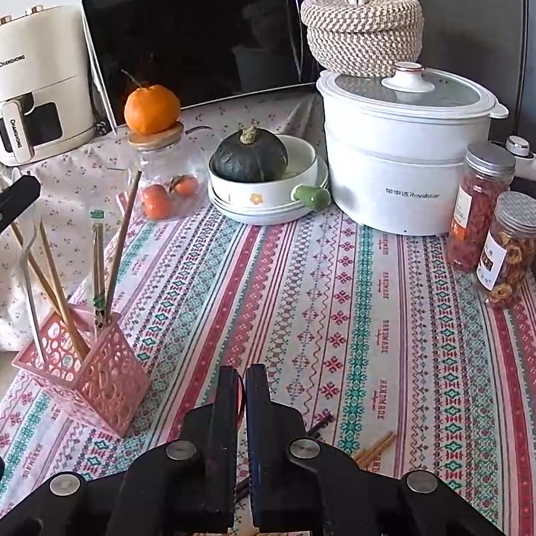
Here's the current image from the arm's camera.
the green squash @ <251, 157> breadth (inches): 4.0
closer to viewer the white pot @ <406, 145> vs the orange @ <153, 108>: white pot
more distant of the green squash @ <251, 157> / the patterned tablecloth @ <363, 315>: green squash
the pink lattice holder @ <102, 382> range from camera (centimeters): 28.5
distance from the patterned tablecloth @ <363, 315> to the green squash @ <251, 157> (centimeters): 24.3
